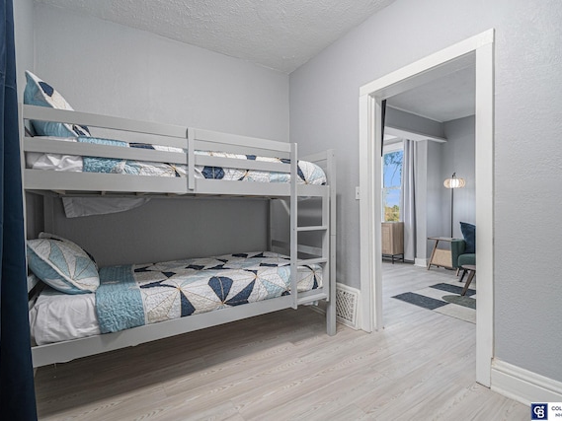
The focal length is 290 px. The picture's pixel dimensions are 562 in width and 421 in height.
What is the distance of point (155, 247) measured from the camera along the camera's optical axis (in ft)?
8.56

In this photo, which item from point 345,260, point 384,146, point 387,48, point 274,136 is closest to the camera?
point 387,48

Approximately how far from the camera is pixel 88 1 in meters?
2.18

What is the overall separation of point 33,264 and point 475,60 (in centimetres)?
263

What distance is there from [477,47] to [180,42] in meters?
2.37

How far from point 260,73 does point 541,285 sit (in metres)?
2.93

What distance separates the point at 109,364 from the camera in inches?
77.8

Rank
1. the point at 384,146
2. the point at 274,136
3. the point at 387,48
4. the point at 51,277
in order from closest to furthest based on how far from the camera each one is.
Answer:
the point at 51,277 < the point at 387,48 < the point at 274,136 < the point at 384,146

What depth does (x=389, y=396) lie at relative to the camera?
61.9 inches

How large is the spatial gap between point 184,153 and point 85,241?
1307mm

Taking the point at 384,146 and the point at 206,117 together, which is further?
the point at 384,146

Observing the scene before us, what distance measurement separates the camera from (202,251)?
283 centimetres

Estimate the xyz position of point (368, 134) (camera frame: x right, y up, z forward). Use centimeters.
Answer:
(72, 62, 237)

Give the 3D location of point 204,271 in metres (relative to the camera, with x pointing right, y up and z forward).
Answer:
(-0.54, -0.44, 2.10)

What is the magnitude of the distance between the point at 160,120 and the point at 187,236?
1.06m

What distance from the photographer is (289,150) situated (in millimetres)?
2089

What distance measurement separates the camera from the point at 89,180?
146cm

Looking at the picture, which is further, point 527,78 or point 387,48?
point 387,48

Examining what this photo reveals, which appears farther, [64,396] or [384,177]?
[384,177]

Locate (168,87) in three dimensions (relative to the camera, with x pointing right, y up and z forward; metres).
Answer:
(-1.01, 1.11, 2.65)

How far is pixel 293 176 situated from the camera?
2094 millimetres

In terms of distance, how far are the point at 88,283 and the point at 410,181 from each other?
521 centimetres

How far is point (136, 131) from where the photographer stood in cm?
158
